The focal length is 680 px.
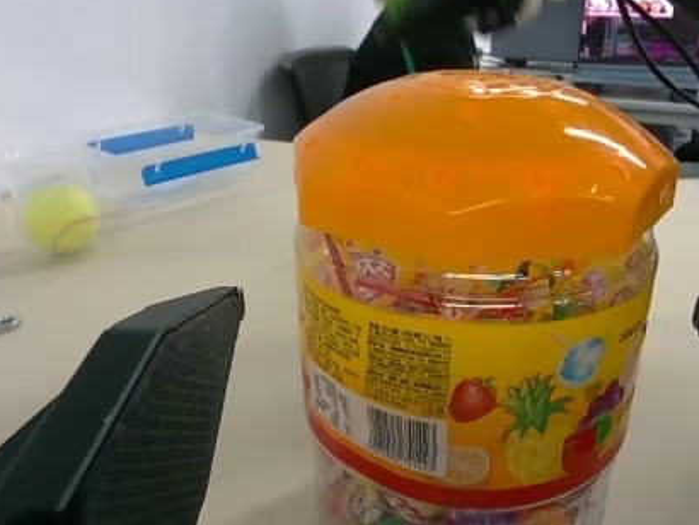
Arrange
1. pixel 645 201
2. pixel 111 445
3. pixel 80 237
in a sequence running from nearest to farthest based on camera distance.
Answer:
pixel 111 445 → pixel 645 201 → pixel 80 237

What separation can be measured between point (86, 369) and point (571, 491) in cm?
18.8

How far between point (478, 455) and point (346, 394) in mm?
45

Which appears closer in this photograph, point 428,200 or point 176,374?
point 176,374

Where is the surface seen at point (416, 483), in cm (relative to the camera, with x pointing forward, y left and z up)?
(21.2, -2.2, -7.0)

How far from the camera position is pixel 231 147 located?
72.5 centimetres

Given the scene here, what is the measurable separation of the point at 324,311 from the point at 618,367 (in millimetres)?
93

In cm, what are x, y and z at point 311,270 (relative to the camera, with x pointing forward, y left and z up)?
(21.5, 1.2, -0.2)

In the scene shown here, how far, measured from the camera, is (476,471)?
0.203m

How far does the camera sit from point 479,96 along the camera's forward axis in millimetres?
202

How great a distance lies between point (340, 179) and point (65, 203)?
0.415 metres

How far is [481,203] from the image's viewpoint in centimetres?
17.8

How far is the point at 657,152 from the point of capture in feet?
0.644

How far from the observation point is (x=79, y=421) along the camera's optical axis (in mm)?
66

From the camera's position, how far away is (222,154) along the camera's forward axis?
717mm

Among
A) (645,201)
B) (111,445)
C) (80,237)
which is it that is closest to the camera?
(111,445)

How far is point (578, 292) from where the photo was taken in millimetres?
184

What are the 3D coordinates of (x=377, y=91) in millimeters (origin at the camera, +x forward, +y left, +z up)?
(227, -10, 58)

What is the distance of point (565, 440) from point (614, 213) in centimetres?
7.4

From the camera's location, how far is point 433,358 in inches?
7.60

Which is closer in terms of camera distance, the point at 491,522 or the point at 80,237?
the point at 491,522

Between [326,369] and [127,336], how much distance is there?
14.6 cm

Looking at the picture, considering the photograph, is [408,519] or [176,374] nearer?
[176,374]
